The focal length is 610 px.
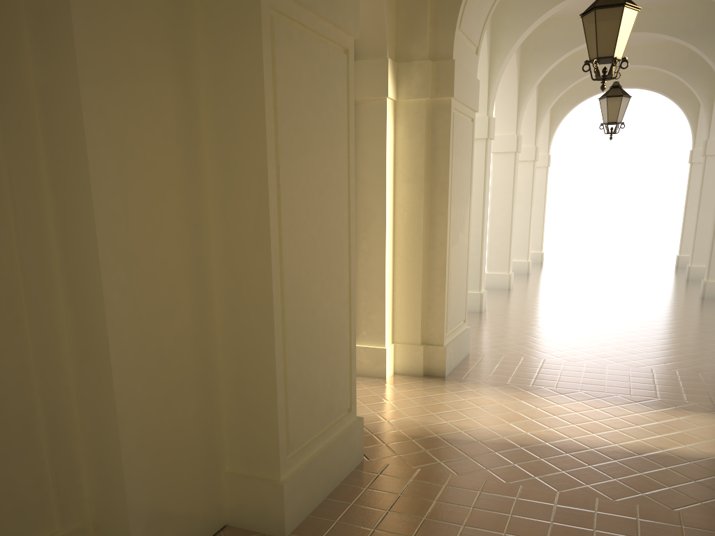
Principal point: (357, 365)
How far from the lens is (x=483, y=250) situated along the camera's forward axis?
13.0m

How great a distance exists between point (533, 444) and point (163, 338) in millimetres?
3860

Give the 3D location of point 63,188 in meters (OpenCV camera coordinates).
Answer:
(-1.53, -0.92, 3.18)

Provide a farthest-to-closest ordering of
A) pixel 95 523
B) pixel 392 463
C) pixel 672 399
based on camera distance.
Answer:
pixel 672 399
pixel 392 463
pixel 95 523

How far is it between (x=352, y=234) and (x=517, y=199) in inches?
632

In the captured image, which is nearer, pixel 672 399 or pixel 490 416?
pixel 490 416

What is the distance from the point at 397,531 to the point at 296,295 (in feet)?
6.11

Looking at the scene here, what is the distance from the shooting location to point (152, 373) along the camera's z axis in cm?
367

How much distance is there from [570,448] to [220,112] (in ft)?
14.2

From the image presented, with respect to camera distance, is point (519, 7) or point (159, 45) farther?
point (519, 7)

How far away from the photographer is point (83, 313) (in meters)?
3.34

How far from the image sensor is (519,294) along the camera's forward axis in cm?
1586

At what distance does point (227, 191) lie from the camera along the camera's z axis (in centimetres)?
395

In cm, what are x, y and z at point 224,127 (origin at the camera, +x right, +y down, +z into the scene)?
(-84, -150, 385)

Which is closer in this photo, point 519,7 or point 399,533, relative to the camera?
point 399,533

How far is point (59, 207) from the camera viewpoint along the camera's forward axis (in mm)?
3224

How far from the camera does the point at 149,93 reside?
3424 millimetres

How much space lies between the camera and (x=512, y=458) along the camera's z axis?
5.72 m

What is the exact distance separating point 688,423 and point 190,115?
583cm

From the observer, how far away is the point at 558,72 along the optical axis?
60.4 ft

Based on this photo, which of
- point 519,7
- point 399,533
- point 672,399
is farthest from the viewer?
point 519,7

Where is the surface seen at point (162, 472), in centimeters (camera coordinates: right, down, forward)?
(-122, 67, 384)

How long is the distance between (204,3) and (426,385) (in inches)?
209
